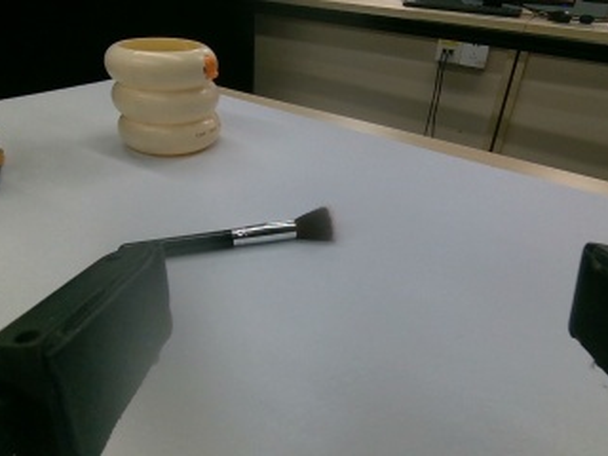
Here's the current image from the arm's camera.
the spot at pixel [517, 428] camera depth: 7 inches.
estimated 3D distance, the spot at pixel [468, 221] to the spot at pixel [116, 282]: 12 inches.
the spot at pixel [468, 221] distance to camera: 13 inches.
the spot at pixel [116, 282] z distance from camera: 3 inches.
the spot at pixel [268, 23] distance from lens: 67 inches.
